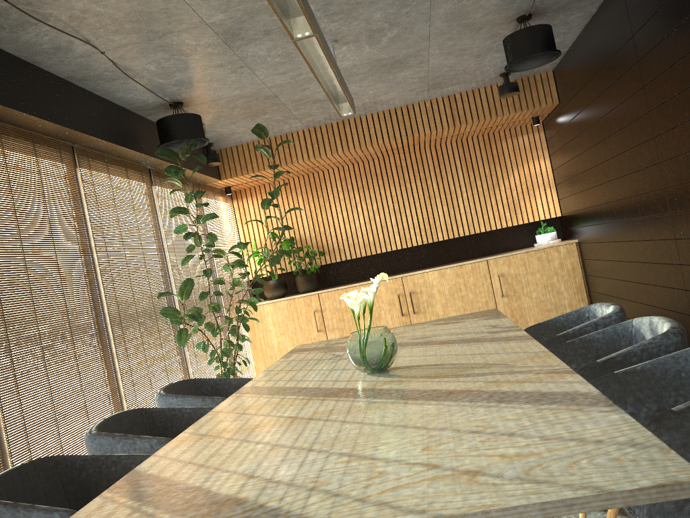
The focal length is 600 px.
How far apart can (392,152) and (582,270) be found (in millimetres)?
3186

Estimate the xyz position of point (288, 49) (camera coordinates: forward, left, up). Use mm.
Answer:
(5192, 495, 1818)

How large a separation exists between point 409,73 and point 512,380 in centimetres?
479

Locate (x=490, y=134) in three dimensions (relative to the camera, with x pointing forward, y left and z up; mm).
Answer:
(8951, -2175, 1862)

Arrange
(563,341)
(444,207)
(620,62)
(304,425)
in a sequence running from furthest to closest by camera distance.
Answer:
(444,207)
(620,62)
(563,341)
(304,425)

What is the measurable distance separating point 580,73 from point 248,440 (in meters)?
5.88

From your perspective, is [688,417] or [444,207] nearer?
[688,417]

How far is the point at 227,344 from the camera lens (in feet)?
24.2

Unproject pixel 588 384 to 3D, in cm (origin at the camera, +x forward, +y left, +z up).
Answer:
(227, -92, -48)

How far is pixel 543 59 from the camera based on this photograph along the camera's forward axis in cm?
547

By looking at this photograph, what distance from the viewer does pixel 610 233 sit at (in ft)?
22.1

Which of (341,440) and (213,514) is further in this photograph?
(341,440)

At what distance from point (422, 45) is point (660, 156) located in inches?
93.6

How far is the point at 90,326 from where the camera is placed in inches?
204

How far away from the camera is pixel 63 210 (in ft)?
16.1

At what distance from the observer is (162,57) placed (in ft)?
15.8

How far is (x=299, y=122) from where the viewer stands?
775 centimetres

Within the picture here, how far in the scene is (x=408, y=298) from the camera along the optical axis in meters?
8.54

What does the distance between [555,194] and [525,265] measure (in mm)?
1307

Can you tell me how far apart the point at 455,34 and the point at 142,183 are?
3.57 m

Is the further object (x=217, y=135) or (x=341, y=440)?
(x=217, y=135)

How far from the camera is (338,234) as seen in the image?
9273 millimetres

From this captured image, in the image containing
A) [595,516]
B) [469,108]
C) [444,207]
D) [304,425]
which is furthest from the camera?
[444,207]
